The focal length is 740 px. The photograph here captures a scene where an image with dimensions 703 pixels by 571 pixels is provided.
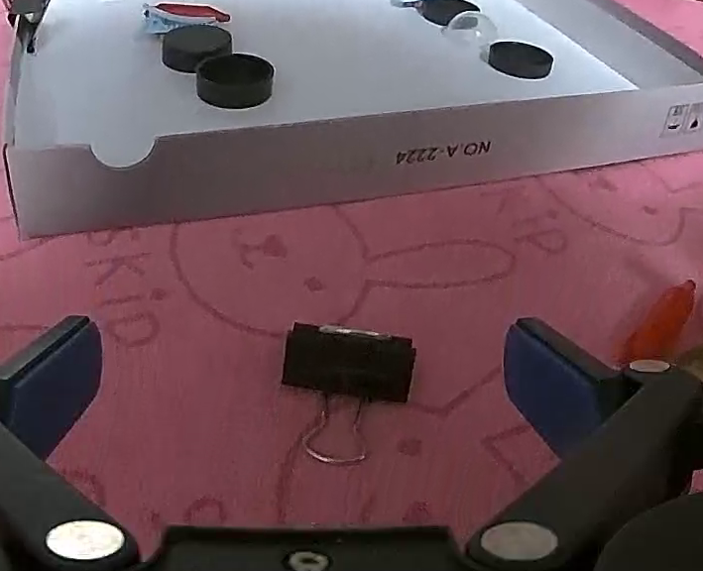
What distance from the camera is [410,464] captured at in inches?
7.13

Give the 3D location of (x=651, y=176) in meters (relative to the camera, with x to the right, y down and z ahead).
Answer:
(0.128, -0.042, 0.295)

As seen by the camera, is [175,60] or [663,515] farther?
[175,60]

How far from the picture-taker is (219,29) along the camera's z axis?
0.365m

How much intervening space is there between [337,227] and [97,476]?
0.120 m

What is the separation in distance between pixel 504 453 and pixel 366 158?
113 mm

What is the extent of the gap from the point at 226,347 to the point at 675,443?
0.140 metres

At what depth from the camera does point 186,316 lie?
0.694ft

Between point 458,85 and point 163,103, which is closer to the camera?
point 163,103

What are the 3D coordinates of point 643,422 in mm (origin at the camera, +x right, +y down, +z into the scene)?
(36, 18, 85)

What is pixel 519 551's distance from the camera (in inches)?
2.52

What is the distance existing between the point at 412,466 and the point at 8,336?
0.383 ft

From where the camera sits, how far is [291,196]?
0.250 metres

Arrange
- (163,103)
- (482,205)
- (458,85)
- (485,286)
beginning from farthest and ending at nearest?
(458,85) → (163,103) → (482,205) → (485,286)

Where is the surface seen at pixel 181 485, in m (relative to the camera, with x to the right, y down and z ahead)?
(-0.039, 0.049, 0.170)

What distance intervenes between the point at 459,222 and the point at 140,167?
0.110m

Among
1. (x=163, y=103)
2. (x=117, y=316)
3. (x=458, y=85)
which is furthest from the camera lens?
(x=458, y=85)

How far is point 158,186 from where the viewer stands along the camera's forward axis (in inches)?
9.04

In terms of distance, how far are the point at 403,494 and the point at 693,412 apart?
0.318 feet

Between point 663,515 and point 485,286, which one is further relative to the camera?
point 485,286

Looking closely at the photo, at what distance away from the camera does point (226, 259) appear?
233mm

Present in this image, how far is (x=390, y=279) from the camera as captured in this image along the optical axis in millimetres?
233

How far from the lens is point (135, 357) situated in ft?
0.650
